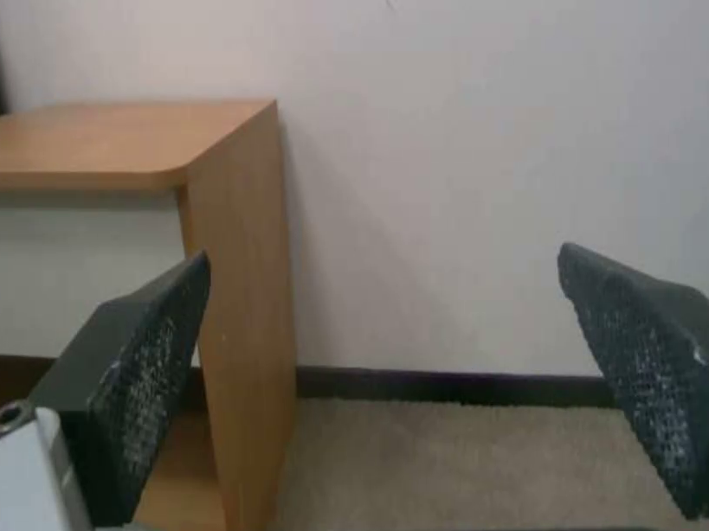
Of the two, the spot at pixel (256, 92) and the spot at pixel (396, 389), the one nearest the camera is the spot at pixel (256, 92).
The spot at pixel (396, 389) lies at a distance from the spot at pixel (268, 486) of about 289 mm.
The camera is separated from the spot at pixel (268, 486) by 654 mm.
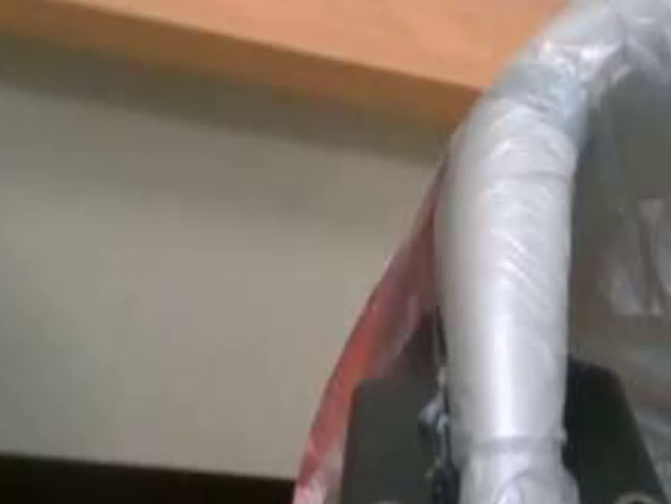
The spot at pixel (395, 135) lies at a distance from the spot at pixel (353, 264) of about 50 mm.
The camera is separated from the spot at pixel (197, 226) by 329 mm.
